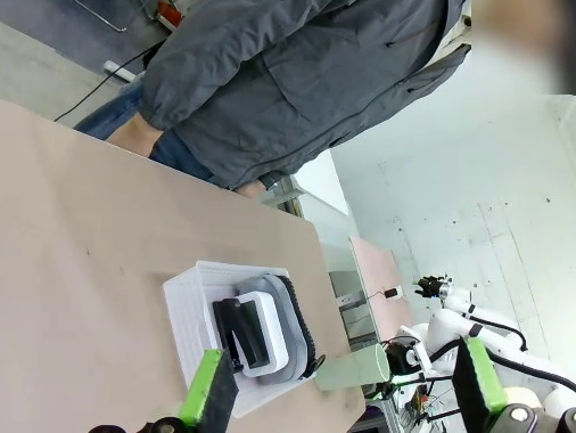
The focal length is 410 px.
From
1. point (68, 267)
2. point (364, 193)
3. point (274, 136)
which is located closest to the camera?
point (68, 267)

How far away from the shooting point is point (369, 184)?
4.48 meters

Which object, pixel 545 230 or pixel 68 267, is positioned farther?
pixel 545 230

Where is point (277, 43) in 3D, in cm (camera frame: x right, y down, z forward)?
(-2.1, -28.2, 63.2)

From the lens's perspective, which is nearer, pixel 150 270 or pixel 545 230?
pixel 150 270

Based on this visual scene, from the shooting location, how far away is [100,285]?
1.568 feet

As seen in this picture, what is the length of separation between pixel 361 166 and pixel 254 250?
3.77 metres

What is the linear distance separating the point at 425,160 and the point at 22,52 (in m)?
3.79

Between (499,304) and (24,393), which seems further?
(499,304)

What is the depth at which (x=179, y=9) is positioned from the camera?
3149 millimetres

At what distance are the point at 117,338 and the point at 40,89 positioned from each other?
173.8 centimetres

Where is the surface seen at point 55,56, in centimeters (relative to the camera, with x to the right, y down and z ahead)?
(-124.4, -85.7, 184.0)

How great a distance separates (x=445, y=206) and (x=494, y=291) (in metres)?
1.00

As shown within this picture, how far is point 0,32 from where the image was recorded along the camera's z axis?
1.51 metres

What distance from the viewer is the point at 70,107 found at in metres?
1.84

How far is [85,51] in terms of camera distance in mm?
2107

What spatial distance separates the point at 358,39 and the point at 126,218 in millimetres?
450

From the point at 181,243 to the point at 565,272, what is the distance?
385.4cm

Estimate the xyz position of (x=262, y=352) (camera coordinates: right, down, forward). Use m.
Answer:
(-0.042, 0.211, 0.615)

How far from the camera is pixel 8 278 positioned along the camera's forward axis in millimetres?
358

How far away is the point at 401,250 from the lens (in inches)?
163.91

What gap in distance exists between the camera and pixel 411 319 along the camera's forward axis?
9.328ft

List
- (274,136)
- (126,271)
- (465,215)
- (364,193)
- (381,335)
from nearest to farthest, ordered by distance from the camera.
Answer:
(126,271) → (274,136) → (381,335) → (465,215) → (364,193)
